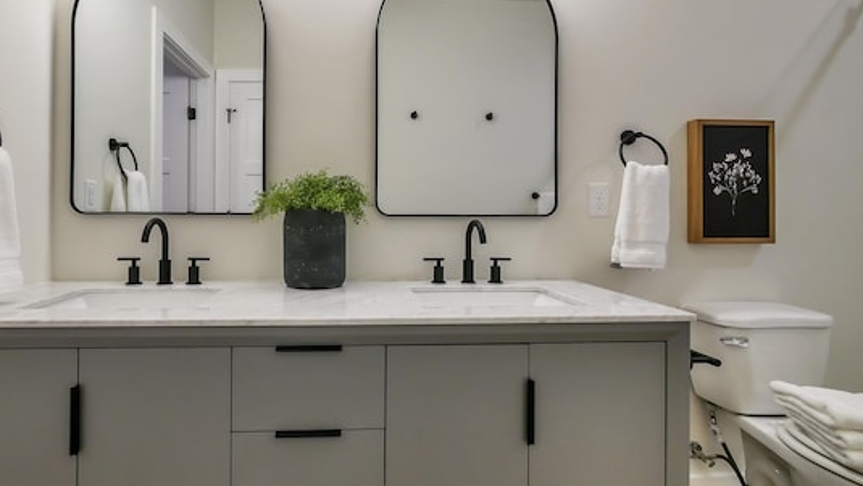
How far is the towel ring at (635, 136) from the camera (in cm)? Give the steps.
Endpoints: (618, 152), (667, 152)
Physical size ≈ 16.5 cm
Size in pixels = 667 − 618 = 49 px
Focal length ≈ 510 px
Depth = focal length × physical size / size in pixels = 510 × 16.5 / 49 = 171.7 cm
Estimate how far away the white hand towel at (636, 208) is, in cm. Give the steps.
Endpoints: (650, 164), (637, 268)
Physical size ≈ 32.5 cm
Size in pixels = √((650 − 637)² + (268 − 164)²) = 105 px
Depth = focal length × physical size / size in pixels = 510 × 32.5 / 105 = 157.9 cm
